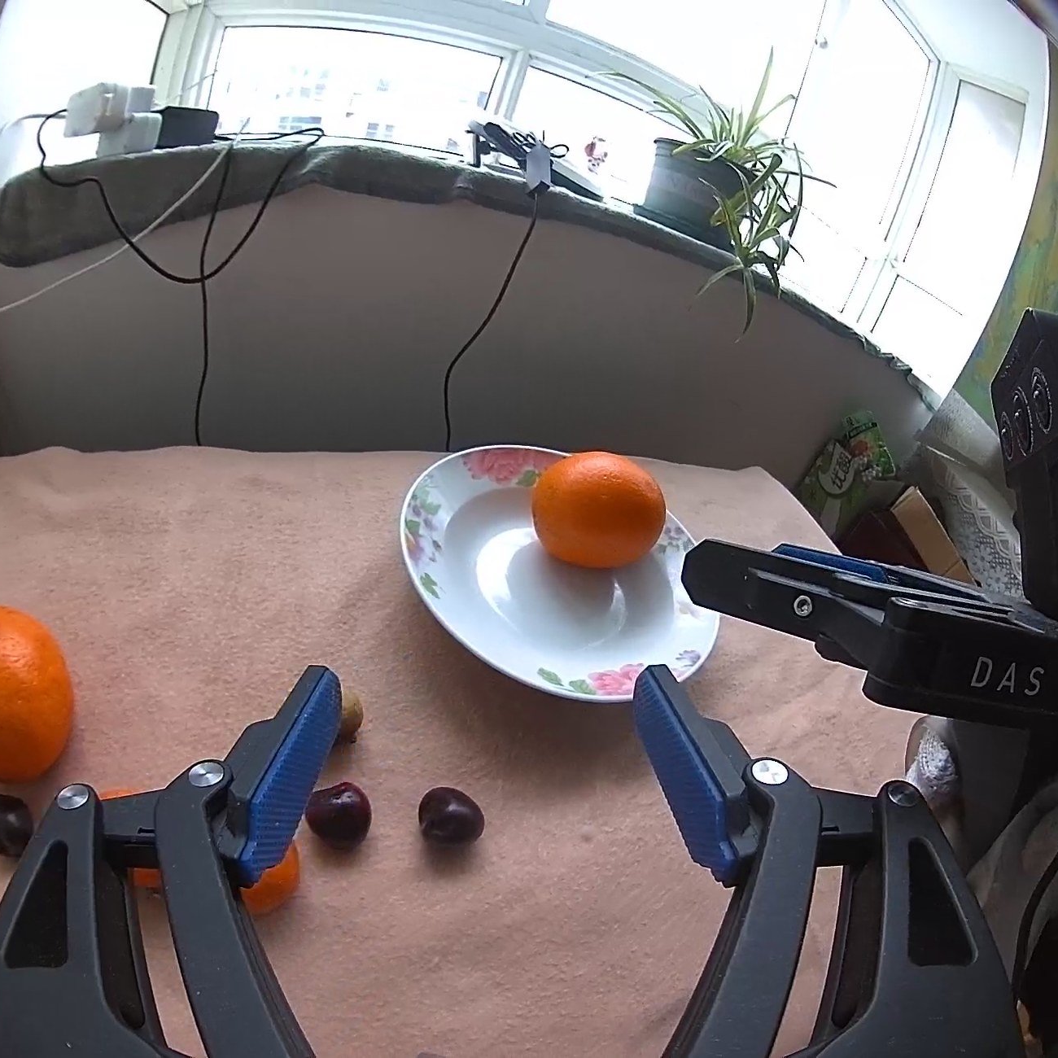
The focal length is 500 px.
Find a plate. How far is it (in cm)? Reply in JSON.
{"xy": [562, 630], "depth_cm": 25.3}
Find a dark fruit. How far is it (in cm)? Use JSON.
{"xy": [336, 813], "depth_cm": 14.8}
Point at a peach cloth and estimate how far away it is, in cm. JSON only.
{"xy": [187, 578], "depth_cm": 21.7}
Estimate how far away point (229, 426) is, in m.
0.411
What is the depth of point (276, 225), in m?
0.309
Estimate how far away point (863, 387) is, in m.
0.652
